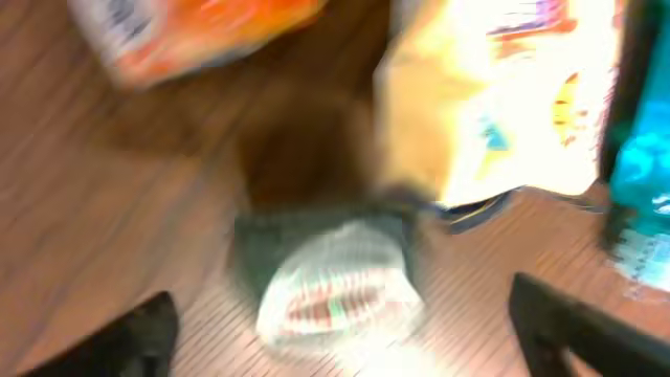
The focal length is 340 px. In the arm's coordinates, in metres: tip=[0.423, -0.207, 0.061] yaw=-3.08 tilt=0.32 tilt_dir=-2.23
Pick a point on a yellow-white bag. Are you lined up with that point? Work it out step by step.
Yellow-white bag: pixel (503, 94)
Going straight down, the gripper lands at: (314, 267)
Gap right in the picture: about 0.067 m
Gap up in the picture: about 0.062 m
Picture right, in the arm's axes = (cos(yaw), sin(yaw)) = (cos(-3.08), sin(-3.08)) = (-0.998, -0.062)
Picture up, in the arm's axes = (-sin(yaw), cos(yaw)) = (0.062, -0.998)
Move = gap right * picture right + gap up * picture up = 0.067 * (-0.998, -0.062) + 0.062 * (0.062, -0.998) = (-0.063, -0.066) m
Target = tip + move = (0.423, -0.207) + (-0.063, -0.066) = (0.360, -0.273) m
Length of the move = sqrt((-0.063)^2 + (-0.066)^2) = 0.091 m
Lined up (within 0.02 m)? 0.091 >= 0.02, so no
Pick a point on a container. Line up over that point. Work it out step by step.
Container: pixel (335, 293)
Going straight down, the gripper lands at: (314, 267)
Gap right in the picture: about 0.007 m
Gap up in the picture: about -0.009 m
Picture right, in the arm's axes = (cos(yaw), sin(yaw)) = (cos(-3.08), sin(-3.08)) = (-0.998, -0.062)
Picture up, in the arm's axes = (-sin(yaw), cos(yaw)) = (0.062, -0.998)
Move = gap right * picture right + gap up * picture up = 0.007 * (-0.998, -0.062) + (-0.009) * (0.062, -0.998) = (-0.008, 0.009) m
Target = tip + move = (0.423, -0.207) + (-0.008, 0.009) = (0.415, -0.198) m
Length of the move = sqrt((-0.008)^2 + 0.009^2) = 0.012 m
Lined up before the move (within 0.02 m)? 0.012 < 0.02, so yes
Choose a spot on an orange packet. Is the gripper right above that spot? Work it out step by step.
Orange packet: pixel (199, 30)
Going straight down, the gripper lands at: (314, 267)
Gap right in the picture: about -0.036 m
Gap up in the picture: about 0.082 m
Picture right, in the arm's axes = (cos(yaw), sin(yaw)) = (cos(-3.08), sin(-3.08)) = (-0.998, -0.062)
Picture up, in the arm's axes = (-sin(yaw), cos(yaw)) = (0.062, -0.998)
Move = gap right * picture right + gap up * picture up = -0.036 * (-0.998, -0.062) + 0.082 * (0.062, -0.998) = (0.041, -0.080) m
Target = tip + move = (0.423, -0.207) + (0.041, -0.080) = (0.464, -0.287) m
Length of the move = sqrt(0.041^2 + (-0.080)^2) = 0.090 m
Lined up (within 0.02 m)? 0.090 >= 0.02, so no
